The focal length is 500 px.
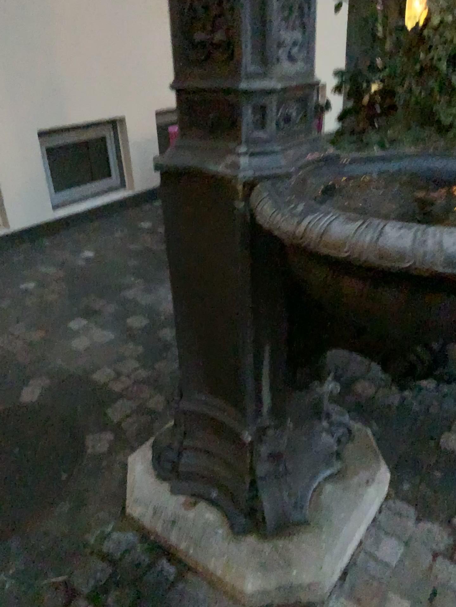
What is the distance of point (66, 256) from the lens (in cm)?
309

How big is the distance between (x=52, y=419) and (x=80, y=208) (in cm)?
219

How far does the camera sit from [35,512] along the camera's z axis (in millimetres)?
1505

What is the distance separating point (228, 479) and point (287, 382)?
0.32m

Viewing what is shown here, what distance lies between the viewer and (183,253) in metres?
1.18

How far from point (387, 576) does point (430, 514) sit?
0.90ft

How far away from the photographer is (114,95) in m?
3.66

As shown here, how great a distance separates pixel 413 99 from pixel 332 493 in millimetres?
2003

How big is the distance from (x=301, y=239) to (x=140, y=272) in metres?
2.18

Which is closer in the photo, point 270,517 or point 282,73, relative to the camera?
point 282,73

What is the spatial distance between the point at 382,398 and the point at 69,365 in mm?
1284

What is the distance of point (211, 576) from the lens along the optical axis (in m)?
1.28

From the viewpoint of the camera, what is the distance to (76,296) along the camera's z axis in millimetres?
2689

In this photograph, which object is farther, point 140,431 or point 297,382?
point 140,431

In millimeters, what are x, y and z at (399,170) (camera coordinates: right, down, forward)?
(392, -288, 1146)

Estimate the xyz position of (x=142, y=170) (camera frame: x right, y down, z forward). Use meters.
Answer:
(-0.69, -1.04, 4.14)

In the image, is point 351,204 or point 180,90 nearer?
point 180,90

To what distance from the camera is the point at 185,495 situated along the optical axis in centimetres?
143

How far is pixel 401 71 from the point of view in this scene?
2582mm

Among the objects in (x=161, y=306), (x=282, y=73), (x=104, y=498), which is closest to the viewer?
(x=282, y=73)

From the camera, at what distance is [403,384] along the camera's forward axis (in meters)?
1.11

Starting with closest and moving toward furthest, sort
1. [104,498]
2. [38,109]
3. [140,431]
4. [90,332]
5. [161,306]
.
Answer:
[104,498] → [140,431] → [90,332] → [161,306] → [38,109]

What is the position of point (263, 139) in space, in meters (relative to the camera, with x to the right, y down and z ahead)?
(0.07, -0.32, 1.02)
